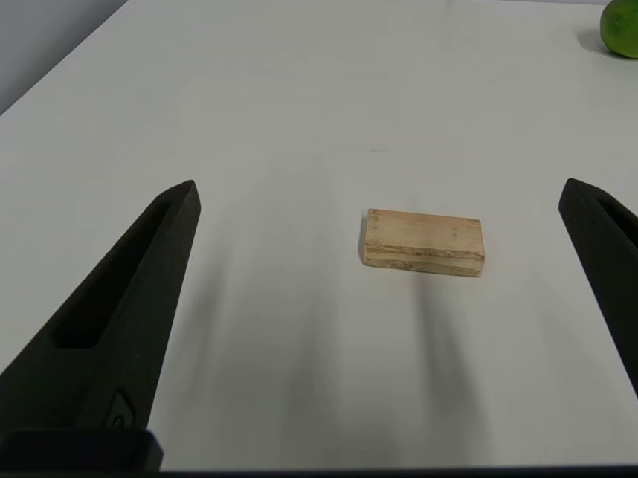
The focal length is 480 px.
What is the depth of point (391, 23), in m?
0.513
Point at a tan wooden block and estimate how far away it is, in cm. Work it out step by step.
Pixel: (420, 242)
Edge pixels: (364, 237), (483, 249)
Apparent size = √((483 - 364)² + (249 - 237)²) = 120 px
Real size ≈ 6.0 cm
Depth = focal length × real size / apparent size = 480 × 6.0 / 120 = 24.0 cm
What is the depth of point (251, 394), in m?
0.193
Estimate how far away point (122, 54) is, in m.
0.434
